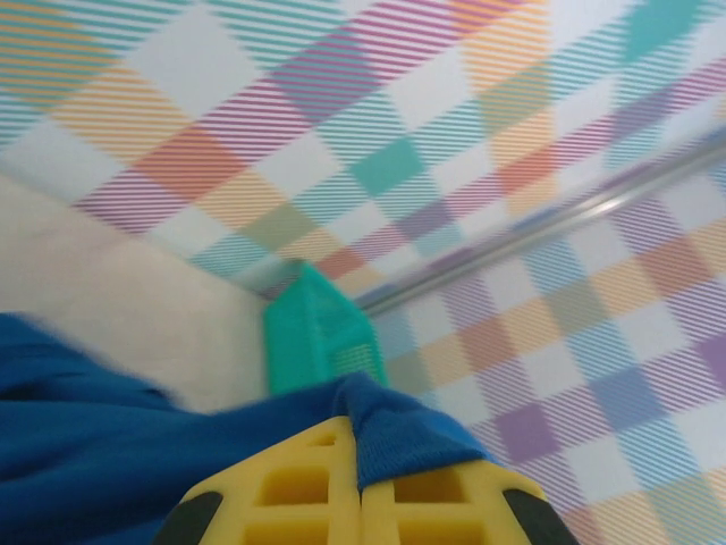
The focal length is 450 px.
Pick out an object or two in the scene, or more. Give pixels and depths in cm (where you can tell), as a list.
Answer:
- t-shirt (408, 437): 7.6 cm
- basket (318, 341)

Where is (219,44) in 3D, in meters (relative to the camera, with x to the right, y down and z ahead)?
(-0.116, -0.194, 0.373)

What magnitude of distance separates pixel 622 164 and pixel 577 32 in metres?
0.369

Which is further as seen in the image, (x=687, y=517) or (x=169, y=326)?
(x=687, y=517)

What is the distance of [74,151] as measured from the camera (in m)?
0.420

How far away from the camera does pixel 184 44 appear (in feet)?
1.196

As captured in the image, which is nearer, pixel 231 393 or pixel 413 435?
pixel 413 435

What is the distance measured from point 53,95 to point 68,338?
0.209 m

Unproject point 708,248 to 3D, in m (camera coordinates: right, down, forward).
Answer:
(0.605, -0.045, 0.758)

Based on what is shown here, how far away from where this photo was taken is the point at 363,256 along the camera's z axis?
78.1 centimetres

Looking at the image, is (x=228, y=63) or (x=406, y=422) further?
(x=228, y=63)

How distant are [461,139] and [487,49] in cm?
13.0

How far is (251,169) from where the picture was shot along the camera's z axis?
1.683ft

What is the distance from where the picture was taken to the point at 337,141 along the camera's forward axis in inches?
20.30

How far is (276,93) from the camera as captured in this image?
434mm

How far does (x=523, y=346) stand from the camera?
83.6 centimetres

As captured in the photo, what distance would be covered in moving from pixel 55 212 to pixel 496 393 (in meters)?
0.741

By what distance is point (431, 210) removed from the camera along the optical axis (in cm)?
71.5
